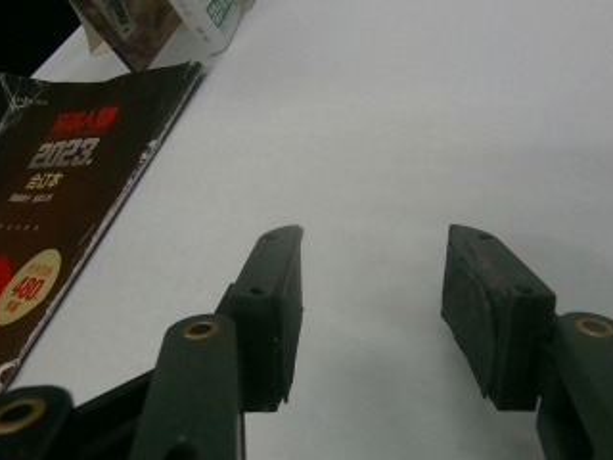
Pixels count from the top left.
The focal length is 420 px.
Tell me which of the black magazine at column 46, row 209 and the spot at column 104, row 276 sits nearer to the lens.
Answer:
spot at column 104, row 276
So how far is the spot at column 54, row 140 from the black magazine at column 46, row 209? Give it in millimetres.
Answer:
77
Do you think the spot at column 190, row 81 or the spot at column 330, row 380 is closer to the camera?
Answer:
spot at column 330, row 380
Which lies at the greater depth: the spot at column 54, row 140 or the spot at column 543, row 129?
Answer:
spot at column 54, row 140
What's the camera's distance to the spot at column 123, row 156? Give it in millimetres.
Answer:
259
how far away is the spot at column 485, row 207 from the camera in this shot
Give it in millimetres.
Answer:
129
